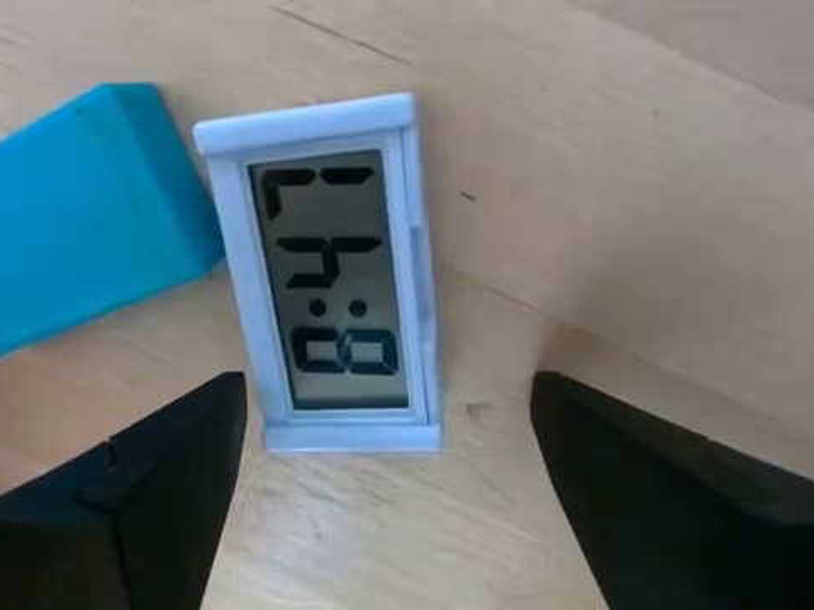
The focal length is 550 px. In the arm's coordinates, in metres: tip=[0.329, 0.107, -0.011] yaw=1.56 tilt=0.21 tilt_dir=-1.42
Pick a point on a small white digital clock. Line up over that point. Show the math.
Small white digital clock: at (334, 270)
Where the gripper would land: (398, 394)
Offset right in the image ≈ -0.011 m
Offset up in the image ≈ 0.027 m
Image right, in the arm's axes = (cos(yaw), sin(yaw)) = (cos(1.56), sin(1.56)) = (0.011, 1.000)
Image up, in the arm's axes = (-sin(yaw), cos(yaw)) = (-1.000, 0.011)
Move = offset right × image right + offset up × image up = -0.011 × (0.011, 1.000) + 0.027 × (-1.000, 0.011) = (-0.027, -0.011) m
Goal = tip + move = (0.329, 0.107) + (-0.027, -0.011) = (0.302, 0.096) m
Length of the move = √((-0.027)² + (-0.011)²) = 0.029 m
Already lined up (within 0.02 m)? 0.029 ≥ 0.02, so no
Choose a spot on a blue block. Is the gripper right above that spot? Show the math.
Blue block: at (43, 221)
Where the gripper would land: (398, 394)
Offset right in the image ≈ -0.060 m
Offset up in the image ≈ 0.035 m
Image right, in the arm's axes = (cos(yaw), sin(yaw)) = (cos(1.56), sin(1.56)) = (0.011, 1.000)
Image up, in the arm's axes = (-sin(yaw), cos(yaw)) = (-1.000, 0.011)
Move = offset right × image right + offset up × image up = -0.060 × (0.011, 1.000) + 0.035 × (-1.000, 0.011) = (-0.036, -0.060) m
Goal = tip + move = (0.329, 0.107) + (-0.036, -0.060) = (0.293, 0.047) m
Length of the move = √((-0.036)² + (-0.060)²) = 0.070 m
Lined up (within 0.02 m)? 0.070 ≥ 0.02, so no
